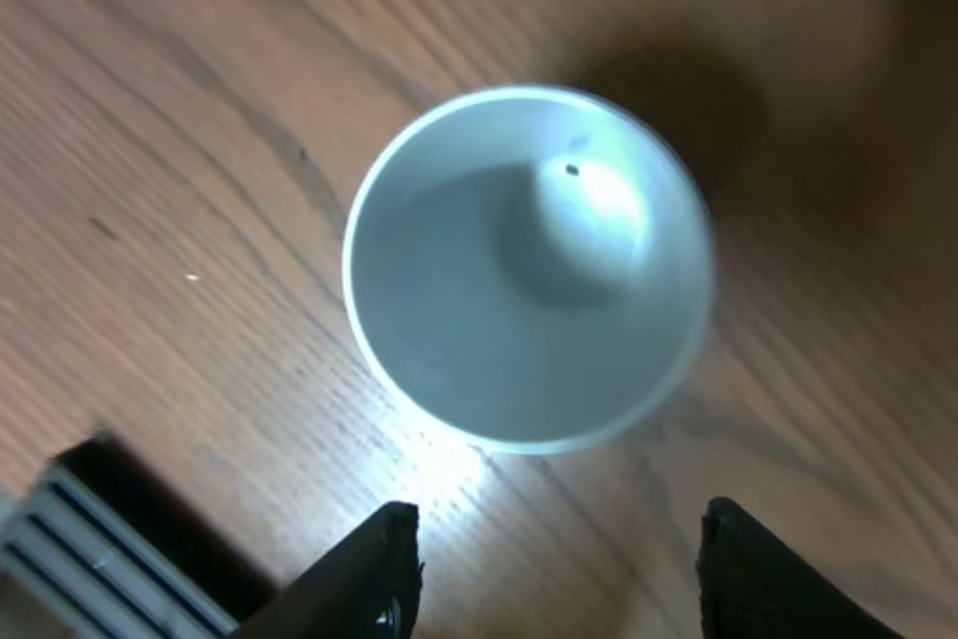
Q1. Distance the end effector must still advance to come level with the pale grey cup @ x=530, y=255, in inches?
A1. Close to 5.0 inches.

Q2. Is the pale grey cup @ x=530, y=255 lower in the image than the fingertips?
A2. No.

